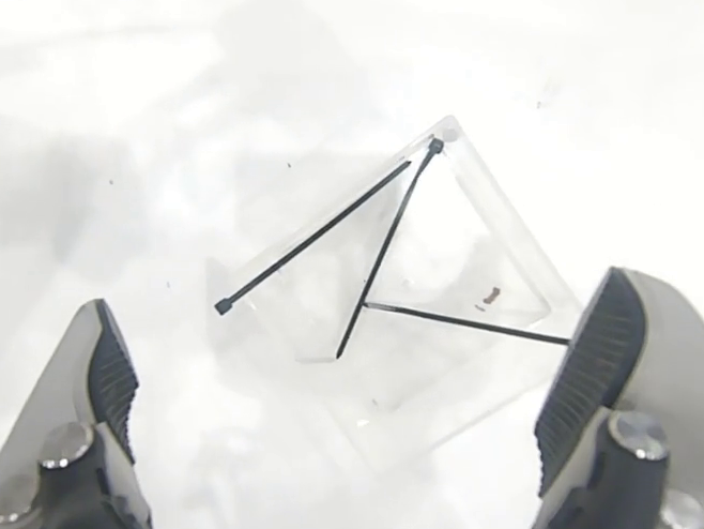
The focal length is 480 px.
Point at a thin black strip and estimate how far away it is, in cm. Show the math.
Position in the image: (227, 303)
Edge pixels: (216, 311), (410, 165)
Apparent size = √((410 − 216)² + (311 − 165)²) = 243 px
Physical size ≈ 10.6 cm
Distance = focal length × physical size / apparent size = 480 × 10.6 / 243 = 20.9 cm
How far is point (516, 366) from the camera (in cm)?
20.4
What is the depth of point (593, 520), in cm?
6.9
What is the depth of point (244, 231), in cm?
20.8
